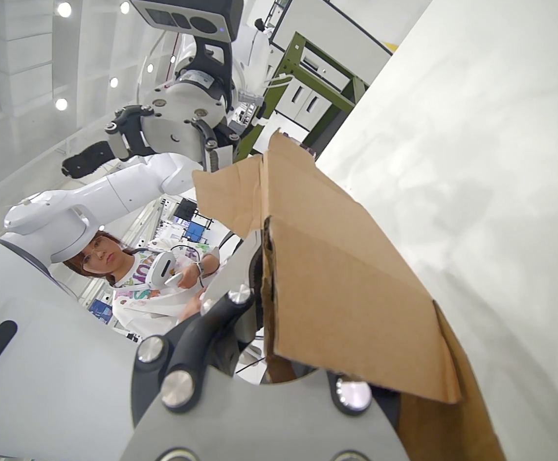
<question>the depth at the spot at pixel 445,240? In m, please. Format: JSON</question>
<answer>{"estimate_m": 0.219}</answer>
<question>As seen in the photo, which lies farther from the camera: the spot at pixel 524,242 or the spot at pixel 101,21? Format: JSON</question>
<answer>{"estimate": "spot at pixel 101,21"}</answer>
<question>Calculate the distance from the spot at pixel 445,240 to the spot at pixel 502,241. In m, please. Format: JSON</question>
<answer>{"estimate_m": 0.048}</answer>
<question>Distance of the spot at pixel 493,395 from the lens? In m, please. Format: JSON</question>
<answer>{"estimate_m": 0.144}</answer>
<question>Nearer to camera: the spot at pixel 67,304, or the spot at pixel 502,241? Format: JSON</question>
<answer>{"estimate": "spot at pixel 502,241"}</answer>
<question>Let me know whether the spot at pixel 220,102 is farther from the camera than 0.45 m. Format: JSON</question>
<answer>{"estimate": false}</answer>
